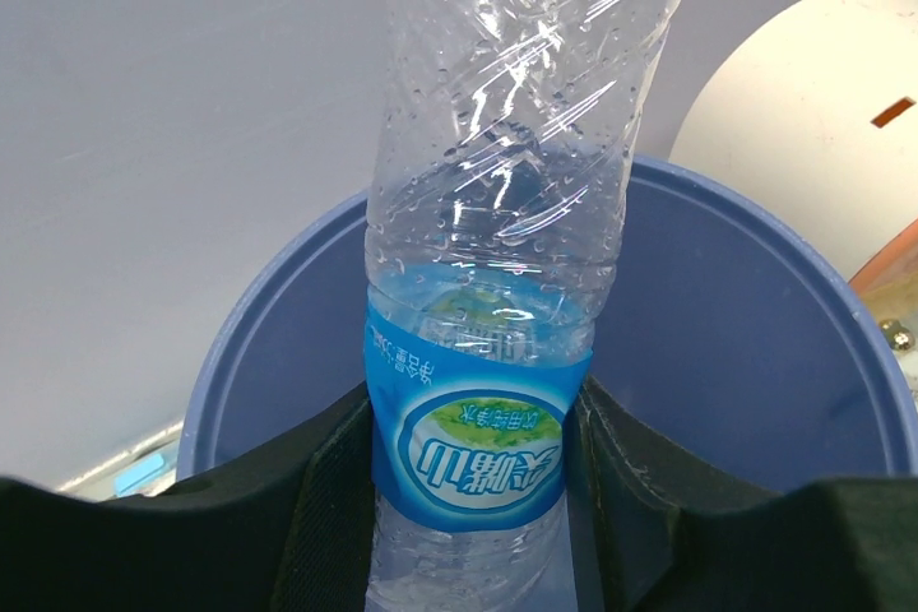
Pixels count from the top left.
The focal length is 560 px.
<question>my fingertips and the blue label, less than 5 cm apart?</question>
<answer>Yes.</answer>
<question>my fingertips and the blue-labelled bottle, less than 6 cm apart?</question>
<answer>No.</answer>
